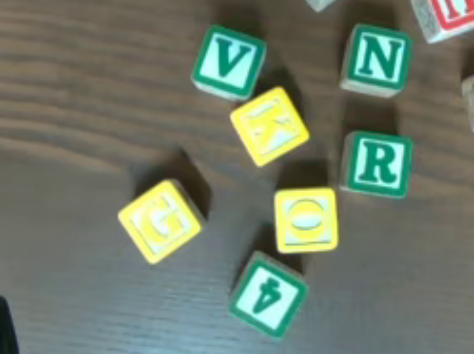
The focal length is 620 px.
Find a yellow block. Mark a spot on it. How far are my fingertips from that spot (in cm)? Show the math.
Where the fingertips would meet: pixel (299, 331), depth ~ 9.5 cm
Yellow block: pixel (269, 124), depth ~ 30.6 cm
Ahead = object depth - fingertip depth = 30.6 - 9.5 = 21.1 cm
Right of the fingertips ~ -1.7 cm
Down from the fingertips ~ -2.8 cm
Total distance = sqrt(ahead**2 + right**2 + down**2) = sqrt(21.1**2 + (-1.7)**2 + (-2.8)**2) = 21.4 cm
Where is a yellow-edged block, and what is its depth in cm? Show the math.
Location: (158, 217)
Edges: (134, 239), (189, 201)
Apparent span = sqrt((189 - 134)**2 + (239 - 201)**2) = 67 px
Real span ~ 3.2 cm
Depth = focal length * real span / apparent span = 620 * 3.2 / 67 = 29.6 cm
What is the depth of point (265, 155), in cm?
30.5
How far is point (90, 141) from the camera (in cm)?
32.9
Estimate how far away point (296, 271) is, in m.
0.330
